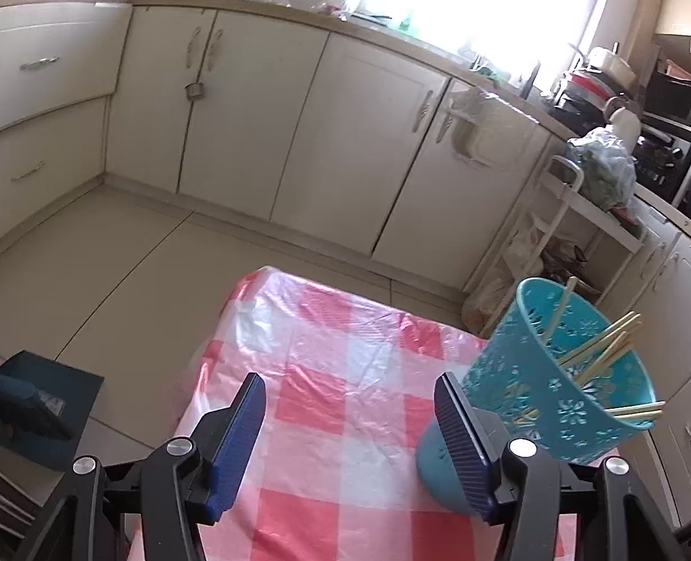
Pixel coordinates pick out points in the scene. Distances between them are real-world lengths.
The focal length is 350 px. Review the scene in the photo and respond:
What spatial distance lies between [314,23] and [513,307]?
987 millimetres

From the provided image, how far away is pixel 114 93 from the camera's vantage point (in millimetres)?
904

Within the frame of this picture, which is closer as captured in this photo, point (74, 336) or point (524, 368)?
point (524, 368)

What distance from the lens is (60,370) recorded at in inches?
21.27

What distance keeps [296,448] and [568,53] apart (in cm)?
188.5

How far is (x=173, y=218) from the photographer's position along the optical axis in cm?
111.9

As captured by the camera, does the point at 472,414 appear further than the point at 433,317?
No

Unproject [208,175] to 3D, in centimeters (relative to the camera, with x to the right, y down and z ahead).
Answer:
(-47.1, -36.5, 108.9)

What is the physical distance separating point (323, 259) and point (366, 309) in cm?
86.9

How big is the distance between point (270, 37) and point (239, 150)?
383mm

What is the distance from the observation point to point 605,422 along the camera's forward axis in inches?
4.90

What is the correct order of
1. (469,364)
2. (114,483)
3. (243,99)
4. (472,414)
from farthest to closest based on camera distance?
(243,99) → (469,364) → (472,414) → (114,483)

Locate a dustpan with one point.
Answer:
(37, 404)

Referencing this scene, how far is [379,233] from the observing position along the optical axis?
1.156 metres

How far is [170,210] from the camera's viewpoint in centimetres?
115.2

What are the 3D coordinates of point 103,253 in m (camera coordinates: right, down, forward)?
(-0.740, -0.088, 0.867)

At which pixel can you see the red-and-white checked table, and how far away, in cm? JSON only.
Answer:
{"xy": [328, 466], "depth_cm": 22.2}

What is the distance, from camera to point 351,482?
0.712 ft

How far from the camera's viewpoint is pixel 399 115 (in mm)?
928

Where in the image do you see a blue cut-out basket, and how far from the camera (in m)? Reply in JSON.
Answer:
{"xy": [558, 387], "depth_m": 0.138}
